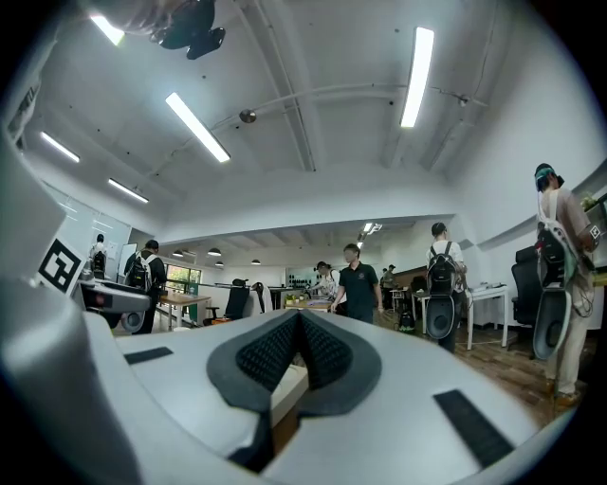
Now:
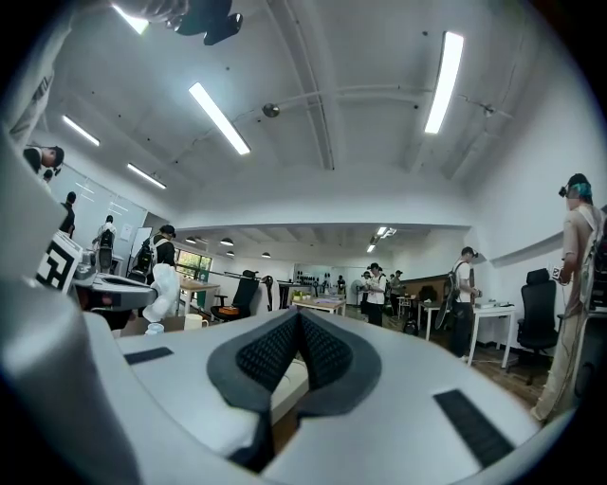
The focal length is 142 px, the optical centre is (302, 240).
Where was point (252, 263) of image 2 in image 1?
[242, 272]
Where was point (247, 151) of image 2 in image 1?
[226, 158]
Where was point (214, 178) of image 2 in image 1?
[197, 188]
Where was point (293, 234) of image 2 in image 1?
[281, 238]
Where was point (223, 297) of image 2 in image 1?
[215, 309]
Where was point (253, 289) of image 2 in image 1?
[244, 297]
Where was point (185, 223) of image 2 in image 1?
[170, 236]
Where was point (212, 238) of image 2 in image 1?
[199, 249]
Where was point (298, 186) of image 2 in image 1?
[281, 189]
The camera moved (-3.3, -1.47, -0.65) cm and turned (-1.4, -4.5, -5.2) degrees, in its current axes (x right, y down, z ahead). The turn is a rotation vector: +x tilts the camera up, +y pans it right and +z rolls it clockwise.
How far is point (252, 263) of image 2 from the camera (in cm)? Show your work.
Match in image 1: (242, 272)
Lens distortion: small
Without the rotation = (242, 272) rotated by (1.4, 4.5, 5.2) degrees = (253, 263)
Disparity in x = 253 - 252 = 1 px, too small to triangulate
Depth ≈ 577.1 cm
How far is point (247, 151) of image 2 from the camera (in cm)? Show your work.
Match in image 1: (226, 158)
Lens distortion: too large to triangulate
Depth ≈ 185.7 cm
